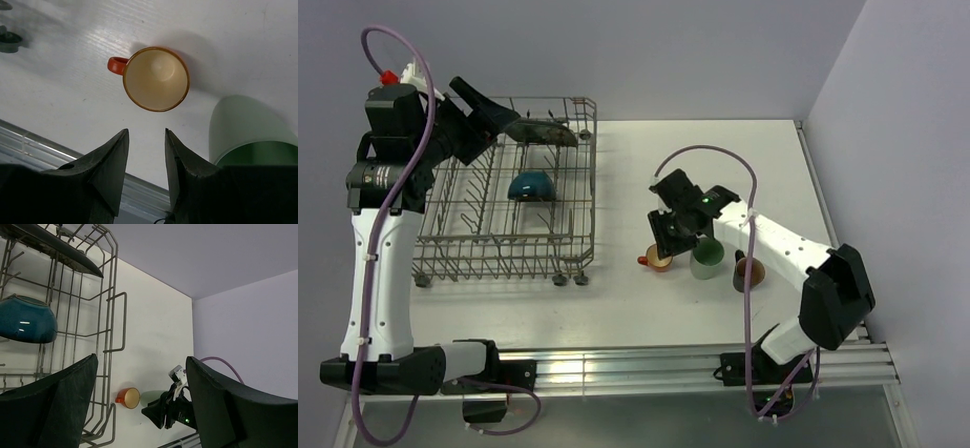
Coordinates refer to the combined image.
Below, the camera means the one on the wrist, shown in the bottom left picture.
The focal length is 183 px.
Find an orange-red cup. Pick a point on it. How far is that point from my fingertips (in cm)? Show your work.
Where the fingertips would meet: at (141, 358), depth: about 14.9 cm
Orange-red cup: at (128, 398), depth: about 56.5 cm
Forward = object depth - fingertip depth = 56.5 - 14.9 = 41.6 cm
Right of the fingertips: about -5.6 cm
Down from the fingertips: about 17.0 cm
Straight-line distance = sqrt(forward^2 + right^2 + down^2) = sqrt(41.6^2 + (-5.6)^2 + 17.0^2) = 45.3 cm
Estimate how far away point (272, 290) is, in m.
0.80
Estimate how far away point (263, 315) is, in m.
0.81
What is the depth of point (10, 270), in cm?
42.7
